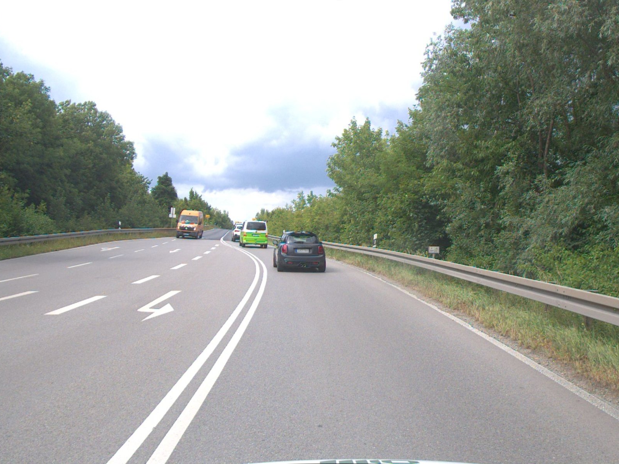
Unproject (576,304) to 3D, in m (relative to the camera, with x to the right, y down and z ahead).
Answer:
(3.50, 0.90, 8.04)

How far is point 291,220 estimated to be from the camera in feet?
200

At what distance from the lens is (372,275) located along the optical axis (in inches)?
812

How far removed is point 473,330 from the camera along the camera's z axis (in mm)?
9336

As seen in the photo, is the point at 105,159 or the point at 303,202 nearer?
the point at 303,202

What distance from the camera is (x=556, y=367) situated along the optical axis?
684cm

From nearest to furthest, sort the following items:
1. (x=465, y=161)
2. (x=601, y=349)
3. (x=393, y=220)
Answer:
(x=601, y=349)
(x=465, y=161)
(x=393, y=220)

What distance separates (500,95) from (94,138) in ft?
161

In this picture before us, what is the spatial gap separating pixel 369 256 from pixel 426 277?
10273 millimetres

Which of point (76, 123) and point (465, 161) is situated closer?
point (465, 161)

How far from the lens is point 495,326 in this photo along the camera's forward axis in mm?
9505

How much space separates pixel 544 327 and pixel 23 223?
106ft

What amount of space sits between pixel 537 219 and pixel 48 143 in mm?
42680

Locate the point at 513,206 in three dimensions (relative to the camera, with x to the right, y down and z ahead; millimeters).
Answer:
(6442, -773, 19422)

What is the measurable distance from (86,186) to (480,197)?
146 ft

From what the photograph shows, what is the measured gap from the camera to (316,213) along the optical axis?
48992 millimetres

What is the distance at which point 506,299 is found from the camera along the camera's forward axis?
35.0 feet

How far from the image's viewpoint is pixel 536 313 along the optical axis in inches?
372

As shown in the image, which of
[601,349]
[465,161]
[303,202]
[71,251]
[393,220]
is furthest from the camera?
[303,202]

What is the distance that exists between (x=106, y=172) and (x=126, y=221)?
35.2 ft

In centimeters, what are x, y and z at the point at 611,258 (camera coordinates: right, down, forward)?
(636, 53, 1291)

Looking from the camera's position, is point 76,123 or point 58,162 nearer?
point 58,162

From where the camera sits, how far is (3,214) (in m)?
32.7
